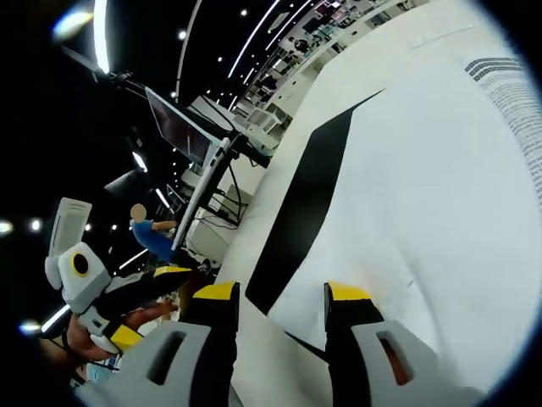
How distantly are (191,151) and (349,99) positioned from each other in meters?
0.47

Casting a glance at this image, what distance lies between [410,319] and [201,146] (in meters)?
0.48

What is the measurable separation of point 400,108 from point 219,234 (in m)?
1.57

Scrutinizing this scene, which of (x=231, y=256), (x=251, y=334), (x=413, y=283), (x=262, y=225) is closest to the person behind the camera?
(x=413, y=283)

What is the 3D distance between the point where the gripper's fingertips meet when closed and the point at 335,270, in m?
0.04

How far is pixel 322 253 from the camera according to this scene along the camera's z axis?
152mm

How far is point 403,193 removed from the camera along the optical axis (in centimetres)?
10.6

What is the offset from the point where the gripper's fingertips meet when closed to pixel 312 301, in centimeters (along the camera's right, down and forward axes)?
(2.5, 1.4, 0.3)

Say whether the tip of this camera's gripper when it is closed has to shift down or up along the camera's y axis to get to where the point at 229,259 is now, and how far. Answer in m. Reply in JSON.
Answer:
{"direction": "down", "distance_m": 0.046}

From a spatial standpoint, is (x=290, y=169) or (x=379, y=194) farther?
(x=290, y=169)

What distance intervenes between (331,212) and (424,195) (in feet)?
0.31

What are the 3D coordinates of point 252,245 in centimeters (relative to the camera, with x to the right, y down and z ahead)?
(-4.2, 6.4, 29.6)

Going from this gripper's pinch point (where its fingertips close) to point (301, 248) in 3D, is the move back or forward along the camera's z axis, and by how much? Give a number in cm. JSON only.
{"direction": "forward", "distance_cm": 5.8}

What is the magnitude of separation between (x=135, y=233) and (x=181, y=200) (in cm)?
101.8

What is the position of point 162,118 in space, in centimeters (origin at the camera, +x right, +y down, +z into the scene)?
(-31.8, -24.6, 37.3)

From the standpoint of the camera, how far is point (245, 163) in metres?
1.95

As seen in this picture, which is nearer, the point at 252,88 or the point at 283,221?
the point at 283,221

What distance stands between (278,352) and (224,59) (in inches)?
217.88

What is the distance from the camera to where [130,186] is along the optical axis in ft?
3.86

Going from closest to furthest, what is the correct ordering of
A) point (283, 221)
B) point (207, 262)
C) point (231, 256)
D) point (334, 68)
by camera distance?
point (283, 221), point (231, 256), point (334, 68), point (207, 262)

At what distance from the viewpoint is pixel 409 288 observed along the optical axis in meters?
0.07

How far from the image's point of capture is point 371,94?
21.1cm

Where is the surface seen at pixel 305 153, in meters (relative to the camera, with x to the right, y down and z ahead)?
(0.050, -0.096, 0.309)

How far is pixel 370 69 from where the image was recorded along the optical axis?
10.06 inches

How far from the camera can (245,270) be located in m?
0.27

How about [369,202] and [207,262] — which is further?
[207,262]

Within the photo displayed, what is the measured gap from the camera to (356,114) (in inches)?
8.69
